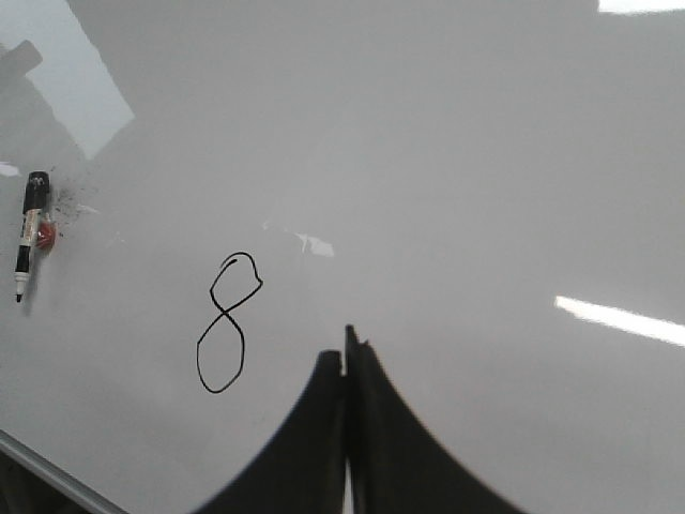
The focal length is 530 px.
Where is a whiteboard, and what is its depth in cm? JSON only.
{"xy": [436, 174], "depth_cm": 41.1}
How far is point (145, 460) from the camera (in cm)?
48.0
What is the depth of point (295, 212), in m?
0.460
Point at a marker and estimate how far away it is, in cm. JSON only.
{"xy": [36, 193], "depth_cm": 56.7}
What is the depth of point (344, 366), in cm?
11.2
